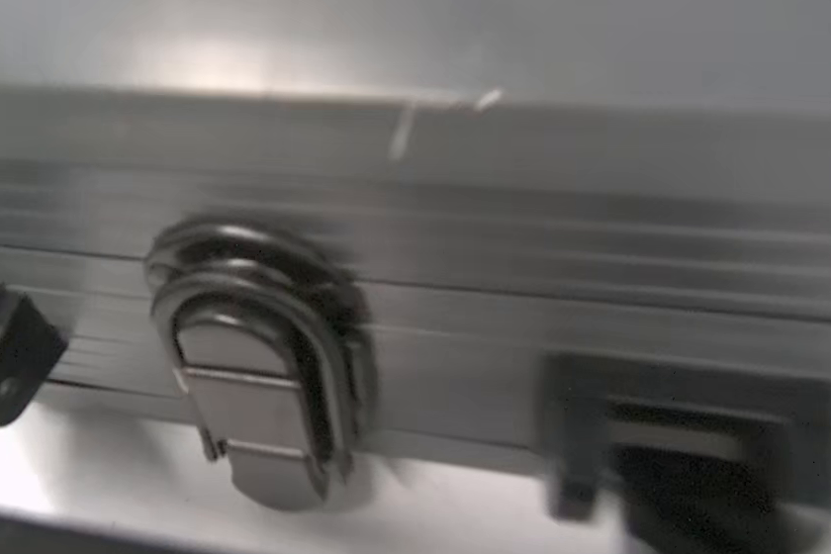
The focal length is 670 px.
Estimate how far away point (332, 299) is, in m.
0.083
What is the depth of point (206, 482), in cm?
14.6
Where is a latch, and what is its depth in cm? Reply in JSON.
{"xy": [251, 310], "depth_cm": 8.0}
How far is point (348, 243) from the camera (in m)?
0.077
